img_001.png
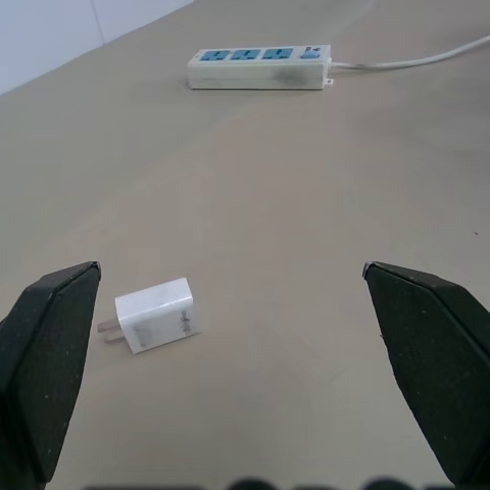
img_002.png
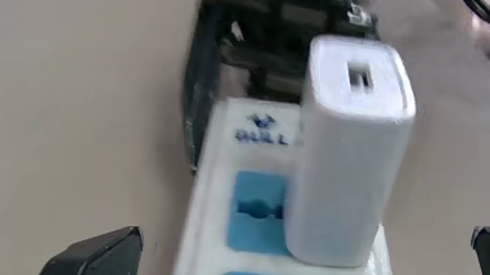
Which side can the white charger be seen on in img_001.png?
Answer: Left.
